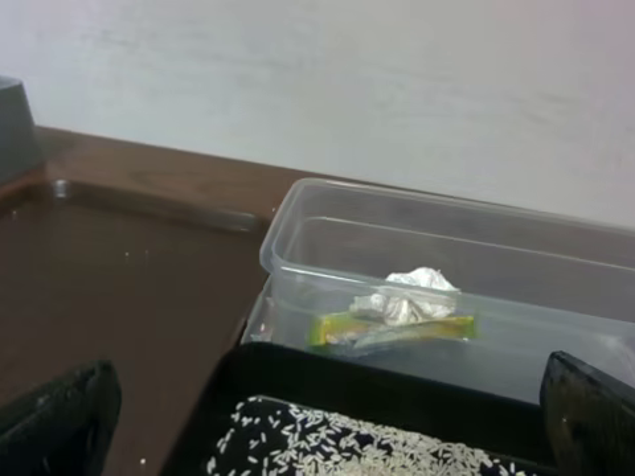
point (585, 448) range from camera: 7.5 centimeters
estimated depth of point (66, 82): 60.8 centimeters
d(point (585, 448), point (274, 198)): 46.4 centimeters
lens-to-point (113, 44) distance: 56.9 centimeters
